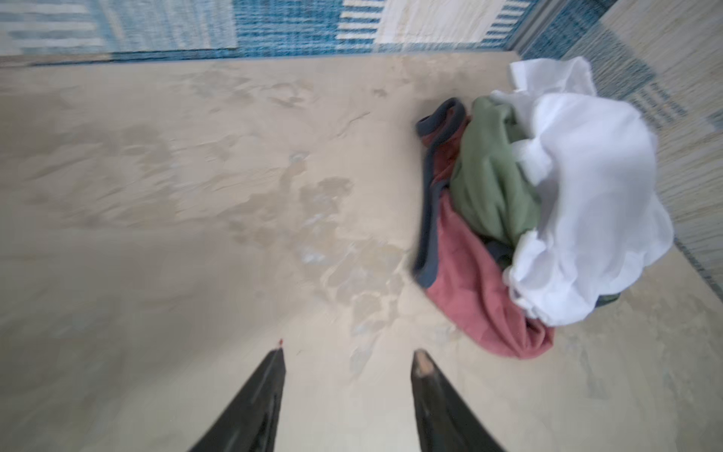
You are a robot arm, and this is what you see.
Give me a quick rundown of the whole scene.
A gripper with two dark fingers looks down at a pale, blotchy surface. A small pile of crumpled fabric sits toward the upper right, and a blue and white patterned area runs along the top edge. The rest of the surface is mostly clear.
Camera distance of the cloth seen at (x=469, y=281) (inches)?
9.9
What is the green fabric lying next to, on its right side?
The green fabric is next to the white fabric, which is on its right.
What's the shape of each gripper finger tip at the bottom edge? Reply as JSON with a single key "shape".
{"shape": "tapered"}
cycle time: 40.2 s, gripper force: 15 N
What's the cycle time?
40.2 s
